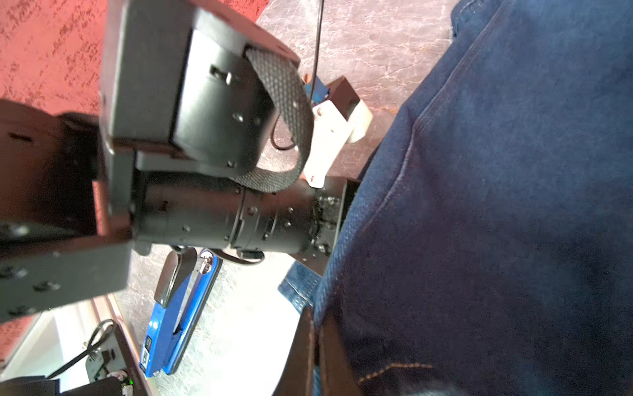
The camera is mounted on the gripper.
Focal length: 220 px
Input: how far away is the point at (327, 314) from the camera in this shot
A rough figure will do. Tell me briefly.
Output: It's about 83 millimeters away.
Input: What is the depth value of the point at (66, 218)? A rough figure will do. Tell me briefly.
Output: The camera is 79 millimeters from the point at (66, 218).
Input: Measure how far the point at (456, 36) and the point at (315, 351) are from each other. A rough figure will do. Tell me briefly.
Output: roughly 313 millimeters
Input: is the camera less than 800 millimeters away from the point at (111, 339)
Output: yes
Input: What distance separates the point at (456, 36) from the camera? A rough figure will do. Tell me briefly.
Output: The depth is 244 millimeters.
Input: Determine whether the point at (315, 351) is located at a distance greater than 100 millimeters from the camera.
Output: no
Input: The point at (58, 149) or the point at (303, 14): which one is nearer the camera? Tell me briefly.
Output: The point at (58, 149) is nearer.
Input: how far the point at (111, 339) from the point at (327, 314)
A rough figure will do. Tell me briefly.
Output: My estimate is 444 millimeters.
